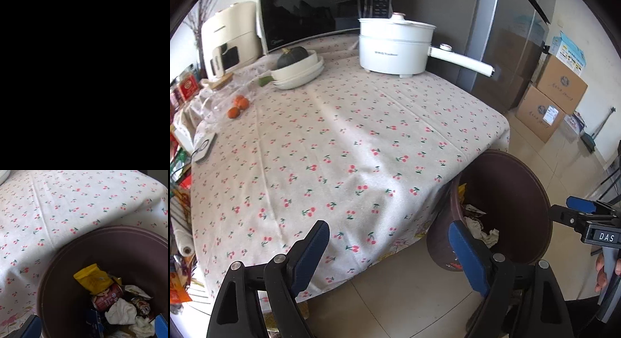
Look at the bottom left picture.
3D dist the blue packet at pixel (93, 323) to the red can at pixel (107, 297) (mm) ... 81
the red can at pixel (107, 297) span across (mm) ... 45
the blue packet at pixel (93, 323) depth value (mm) ... 385
the red can at pixel (107, 297) real-world length (mm) ... 92
camera range to the crumpled white paper at pixel (121, 311) (mm) ... 396
